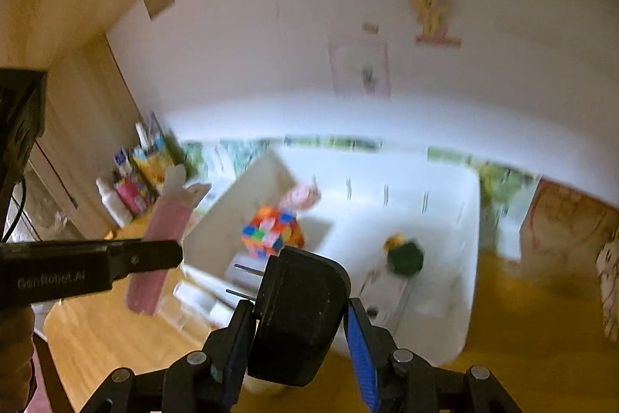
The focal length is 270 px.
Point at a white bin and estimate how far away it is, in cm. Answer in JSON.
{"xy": [374, 196], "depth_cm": 38.5}
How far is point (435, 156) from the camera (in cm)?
29.5
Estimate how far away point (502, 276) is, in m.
0.261
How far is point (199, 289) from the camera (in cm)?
29.6
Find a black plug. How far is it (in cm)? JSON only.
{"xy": [302, 299], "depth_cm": 10.5}
